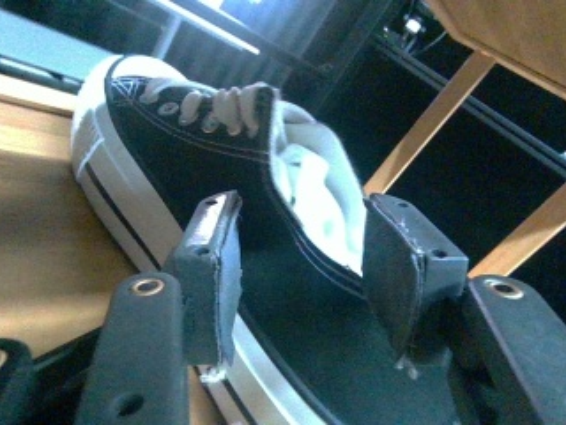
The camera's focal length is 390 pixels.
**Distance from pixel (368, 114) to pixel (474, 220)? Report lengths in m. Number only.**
0.495

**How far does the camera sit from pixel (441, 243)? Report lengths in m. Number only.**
0.081

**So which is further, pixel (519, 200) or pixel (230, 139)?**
pixel (519, 200)

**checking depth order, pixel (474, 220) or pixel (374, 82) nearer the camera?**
pixel (474, 220)

